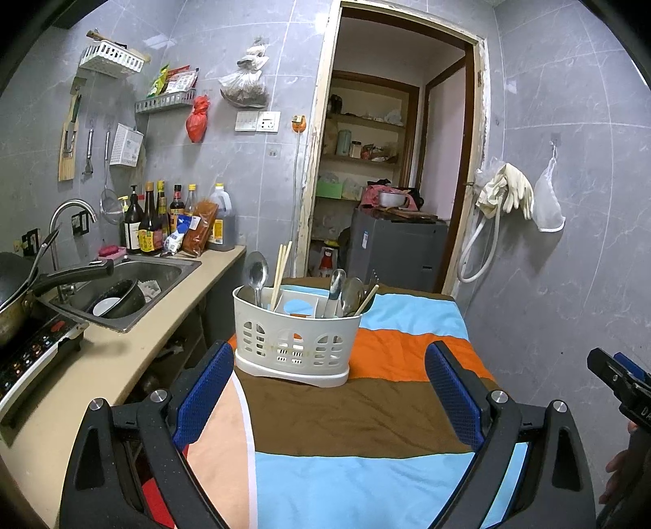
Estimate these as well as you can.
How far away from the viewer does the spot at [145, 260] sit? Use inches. 28.3 in
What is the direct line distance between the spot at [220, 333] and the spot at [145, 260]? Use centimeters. 53.5 cm
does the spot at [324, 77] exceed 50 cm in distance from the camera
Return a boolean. true
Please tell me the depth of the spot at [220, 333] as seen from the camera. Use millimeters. 1114 mm
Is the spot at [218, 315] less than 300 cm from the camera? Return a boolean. true
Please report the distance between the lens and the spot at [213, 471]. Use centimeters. 19.5 cm
